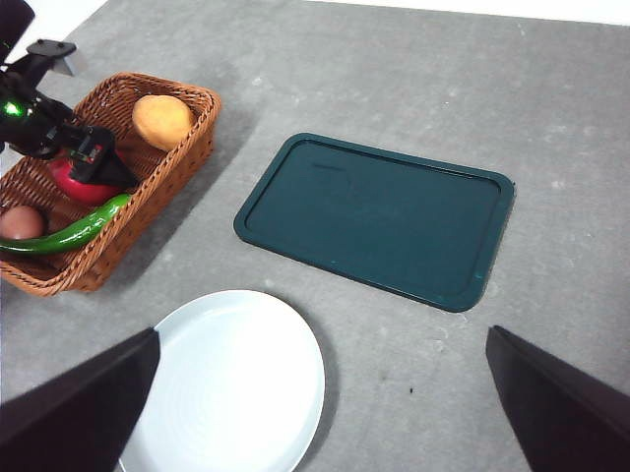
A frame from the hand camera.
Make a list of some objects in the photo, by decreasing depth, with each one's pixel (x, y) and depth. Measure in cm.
1. yellow bread roll: [162, 121], 51.2 cm
2. brown egg: [21, 221], 49.0 cm
3. green chili pepper: [84, 230], 47.6 cm
4. brown wicker basket: [161, 175], 47.0 cm
5. dark green tray: [418, 229], 44.3 cm
6. white plate: [238, 384], 38.9 cm

